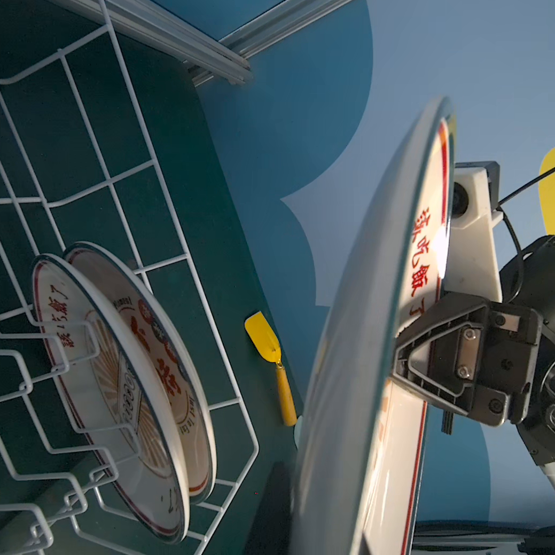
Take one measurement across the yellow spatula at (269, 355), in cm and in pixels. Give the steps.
Physical span: about 19.5 cm
Opposite edges: (253, 314), (296, 419)
Span in pixels = sqrt((296 - 253)^2 + (419 - 314)^2) = 113 px
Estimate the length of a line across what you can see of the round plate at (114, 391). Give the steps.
Physical span: about 18.1 cm
Opposite edges: (33, 265), (188, 514)
Span in pixels = sqrt((188 - 33)^2 + (514 - 265)^2) = 293 px
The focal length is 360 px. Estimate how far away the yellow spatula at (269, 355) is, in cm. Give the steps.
Depth = focal length * physical span / span in pixels = 360 * 19.5 / 113 = 62.1 cm
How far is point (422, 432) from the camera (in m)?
0.225
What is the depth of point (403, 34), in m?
0.580
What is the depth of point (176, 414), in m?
0.206
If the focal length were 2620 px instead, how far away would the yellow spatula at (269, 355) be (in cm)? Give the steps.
Depth = focal length * physical span / span in pixels = 2620 * 19.5 / 113 = 452.1 cm
